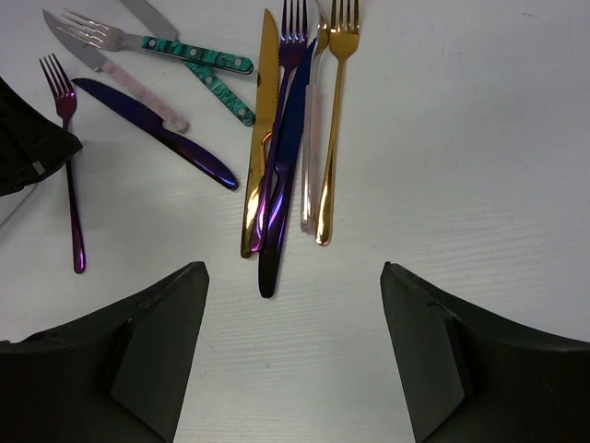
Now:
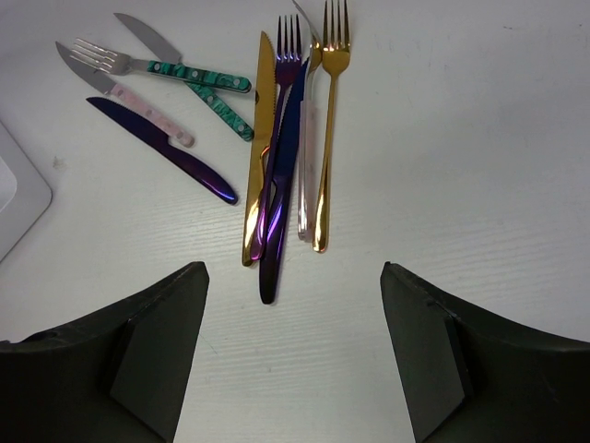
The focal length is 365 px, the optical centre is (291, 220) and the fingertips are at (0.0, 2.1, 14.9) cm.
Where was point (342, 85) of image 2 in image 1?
[350, 69]
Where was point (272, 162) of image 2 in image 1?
[274, 150]
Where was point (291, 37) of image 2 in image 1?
[297, 16]
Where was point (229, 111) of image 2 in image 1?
[229, 93]
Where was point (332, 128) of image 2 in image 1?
[338, 115]
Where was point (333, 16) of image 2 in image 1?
out of view
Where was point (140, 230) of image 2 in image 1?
[134, 217]
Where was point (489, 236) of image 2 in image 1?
[500, 233]
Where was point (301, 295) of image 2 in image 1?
[302, 290]
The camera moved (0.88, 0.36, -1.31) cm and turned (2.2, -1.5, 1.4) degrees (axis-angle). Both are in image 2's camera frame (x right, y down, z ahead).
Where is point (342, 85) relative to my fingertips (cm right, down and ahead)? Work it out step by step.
Match in image 1: (350, 69)
Lens distortion: small
Corrected for the turn = (350, 69) rotated by (-2.2, 1.5, -1.4) degrees = (355, 83)
Shift in x = 355 - 342 = 13 px
Pixels from centre = 355 - 291 = 64 px
Depth = (focal length × move right - pixels from centre × move ahead) / shift = (365 × 0.88 - 64 × (-1.31)) / 13 = (321.2 - (-83.84)) / 13 = 405.04 / 13 = 31.2 cm
Right of the camera = (x - centre x) × depth / focal length = (342 - 291) × 31.2 / 365 = 4.4 cm
Down from the camera = (y - centre y) × depth / focal length = (85 - 220) × 31.2 / 365 = -11.5 cm
From the fingertips = (right, down, depth) - fingertips = (4.4, -11.5, 31.2) - (0.0, 2.1, 14.9) = (4.4, -13.6, 16.3) cm
Between the fingers? no
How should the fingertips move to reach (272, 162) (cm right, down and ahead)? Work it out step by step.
Match in image 1: (274, 150)
Lens distortion: small
Corrected for the turn = (274, 150) rotated by (-2.2, 1.5, -1.4) degrees = (282, 165)
Shift in x = 282 - 272 = 10 px
Pixels from centre = 282 - 291 = -9 px
Depth = (focal length × move right - pixels from centre × move ahead) / shift = (365 × 0.88 - (-9) × (-1.31)) / 10 = (321.2 - 11.79) / 10 = 309.41 / 10 = 30.9 cm
Right of the camera = (x - centre x) × depth / focal length = (272 - 291) × 30.9 / 365 = -1.6 cm
Down from the camera = (y - centre y) × depth / focal length = (162 - 220) × 30.9 / 365 = -4.9 cm
From the fingertips = (right, down, depth) - fingertips = (-1.6, -4.9, 30.9) - (0.0, 2.1, 14.9) = (-1.6, -7.0, 16.0) cm
Between the fingers? no
